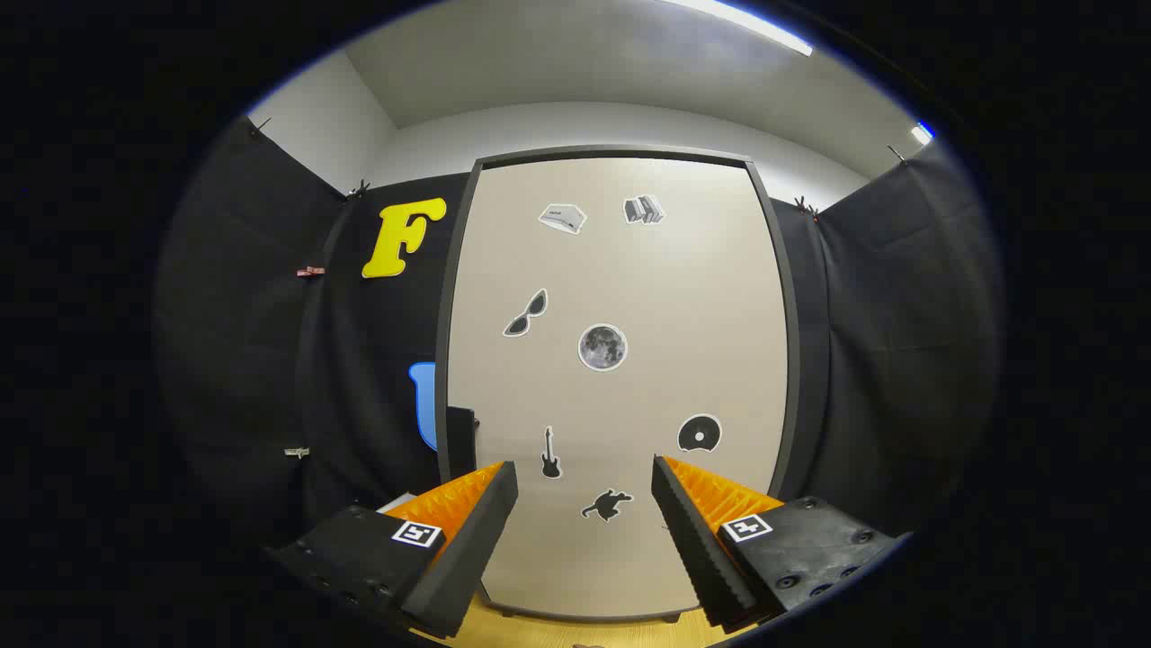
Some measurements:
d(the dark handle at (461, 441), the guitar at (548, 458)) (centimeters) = 9.0
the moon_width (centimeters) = 4.4
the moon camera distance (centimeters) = 26.3
